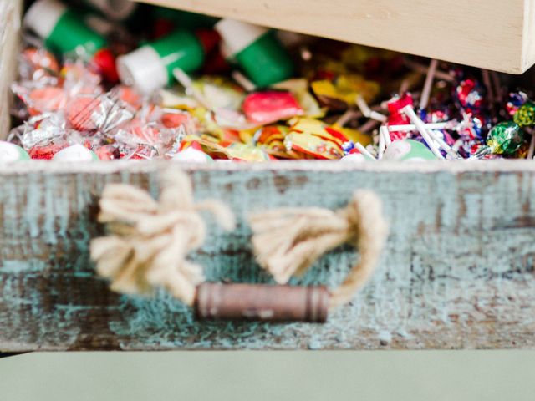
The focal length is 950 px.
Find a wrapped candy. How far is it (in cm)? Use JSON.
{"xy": [271, 107], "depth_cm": 75.1}
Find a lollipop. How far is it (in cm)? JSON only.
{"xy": [502, 139], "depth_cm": 68.1}
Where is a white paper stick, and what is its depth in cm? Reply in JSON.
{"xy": [414, 127], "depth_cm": 70.0}
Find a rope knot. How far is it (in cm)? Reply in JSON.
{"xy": [153, 236], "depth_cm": 53.2}
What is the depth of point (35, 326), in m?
0.589
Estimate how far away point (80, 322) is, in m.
0.589
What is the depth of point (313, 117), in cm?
75.7
